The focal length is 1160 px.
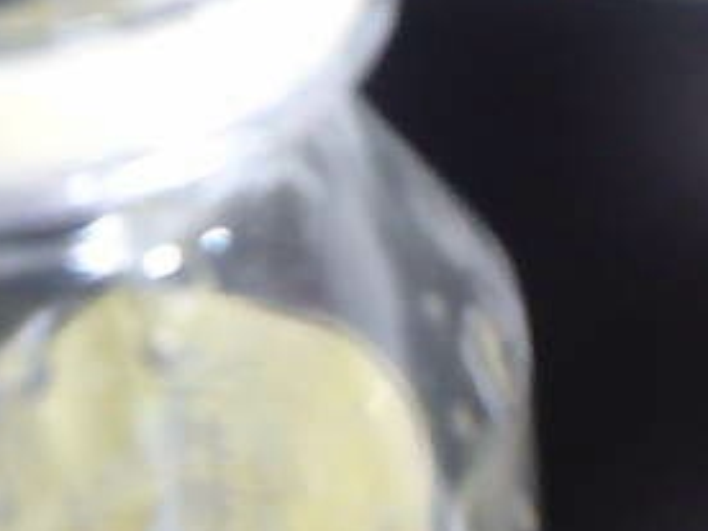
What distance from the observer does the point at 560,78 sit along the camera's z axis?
0.217 meters

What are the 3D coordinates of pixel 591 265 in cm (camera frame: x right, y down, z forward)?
(4.2, 0.0, 21.4)

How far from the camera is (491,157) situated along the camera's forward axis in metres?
0.218

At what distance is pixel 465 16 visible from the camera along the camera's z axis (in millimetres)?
222

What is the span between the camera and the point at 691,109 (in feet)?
0.696

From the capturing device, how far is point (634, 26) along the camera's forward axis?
21.6 cm

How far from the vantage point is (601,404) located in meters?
0.213

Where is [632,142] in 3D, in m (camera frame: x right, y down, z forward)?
(0.049, -0.022, 0.214)

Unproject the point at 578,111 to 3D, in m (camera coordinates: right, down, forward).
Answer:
(0.040, -0.028, 0.216)

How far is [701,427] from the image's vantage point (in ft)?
0.690

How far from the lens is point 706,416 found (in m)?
0.210

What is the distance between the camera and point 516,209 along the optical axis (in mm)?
216
